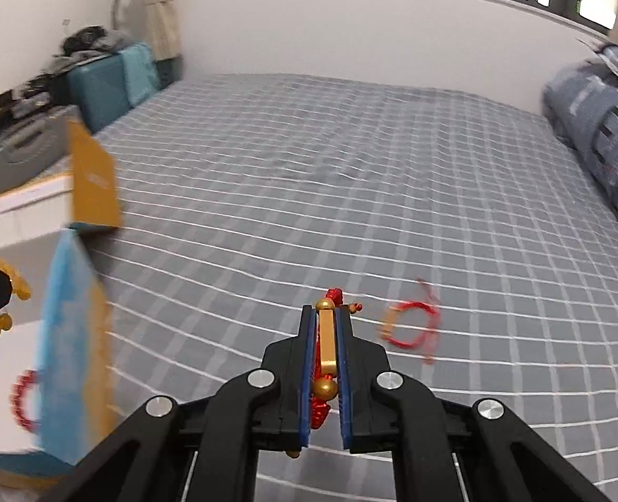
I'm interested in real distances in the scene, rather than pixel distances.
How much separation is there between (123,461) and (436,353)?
1.022 ft

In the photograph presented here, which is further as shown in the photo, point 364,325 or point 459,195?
point 459,195

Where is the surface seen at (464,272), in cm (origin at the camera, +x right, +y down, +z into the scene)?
(20.8, 3.0, 40.1)

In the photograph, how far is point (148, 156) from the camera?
0.710 meters

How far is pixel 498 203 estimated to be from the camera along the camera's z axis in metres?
0.547

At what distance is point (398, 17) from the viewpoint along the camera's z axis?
2.756 ft

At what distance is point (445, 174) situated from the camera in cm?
63.2

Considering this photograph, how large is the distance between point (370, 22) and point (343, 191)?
73.7 cm

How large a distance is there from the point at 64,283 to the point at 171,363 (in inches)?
5.21

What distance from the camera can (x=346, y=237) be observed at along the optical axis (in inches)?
18.33

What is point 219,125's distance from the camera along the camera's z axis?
0.838 metres

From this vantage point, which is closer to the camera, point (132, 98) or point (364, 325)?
point (364, 325)

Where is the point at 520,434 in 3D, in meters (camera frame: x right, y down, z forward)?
(0.043, 0.039, 0.049)

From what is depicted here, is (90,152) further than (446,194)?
No

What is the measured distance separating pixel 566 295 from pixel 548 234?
0.539 ft

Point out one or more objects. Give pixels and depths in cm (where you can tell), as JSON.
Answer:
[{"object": "red bead bracelet", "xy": [24, 399]}, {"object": "gold bar", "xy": [326, 341], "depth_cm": 10.1}, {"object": "grey checked bed", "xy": [372, 209], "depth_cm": 52.5}]

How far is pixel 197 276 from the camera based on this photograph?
0.396 metres

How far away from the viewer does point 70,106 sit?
2.543 ft
